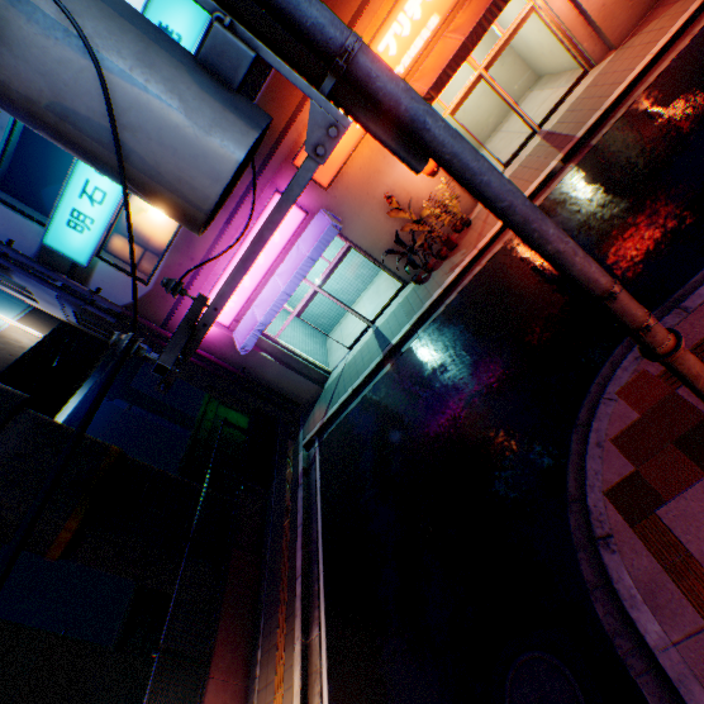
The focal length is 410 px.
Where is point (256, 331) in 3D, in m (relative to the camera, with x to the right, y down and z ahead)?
(-3.03, -0.69, 12.65)

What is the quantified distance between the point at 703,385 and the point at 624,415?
8.26ft

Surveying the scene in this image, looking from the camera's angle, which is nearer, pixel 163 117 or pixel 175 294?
pixel 163 117

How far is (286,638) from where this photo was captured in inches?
363

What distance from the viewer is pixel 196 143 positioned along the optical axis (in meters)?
1.87

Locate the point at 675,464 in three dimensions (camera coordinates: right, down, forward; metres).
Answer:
(3.74, 1.28, 4.91)

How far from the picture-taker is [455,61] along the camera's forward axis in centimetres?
954

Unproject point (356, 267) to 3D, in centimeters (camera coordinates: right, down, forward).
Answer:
(16, -340, 1602)

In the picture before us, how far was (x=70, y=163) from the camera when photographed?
1081 cm

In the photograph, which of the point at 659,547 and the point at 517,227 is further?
the point at 659,547

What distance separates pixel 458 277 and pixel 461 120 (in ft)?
21.3

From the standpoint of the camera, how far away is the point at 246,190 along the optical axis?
1105 centimetres

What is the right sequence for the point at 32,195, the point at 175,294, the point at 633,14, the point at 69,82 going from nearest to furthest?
the point at 69,82, the point at 175,294, the point at 633,14, the point at 32,195

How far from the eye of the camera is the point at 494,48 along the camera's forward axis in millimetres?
10338

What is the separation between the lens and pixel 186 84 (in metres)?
1.83

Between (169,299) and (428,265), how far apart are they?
26.7 feet

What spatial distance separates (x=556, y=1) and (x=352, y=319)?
10888 millimetres

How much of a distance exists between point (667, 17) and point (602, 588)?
12.1m

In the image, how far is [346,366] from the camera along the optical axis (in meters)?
14.1

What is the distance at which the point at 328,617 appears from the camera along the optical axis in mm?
8782

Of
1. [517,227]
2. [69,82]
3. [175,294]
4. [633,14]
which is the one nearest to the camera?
[69,82]

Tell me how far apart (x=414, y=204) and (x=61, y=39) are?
11.3m

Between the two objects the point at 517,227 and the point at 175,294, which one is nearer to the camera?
the point at 517,227
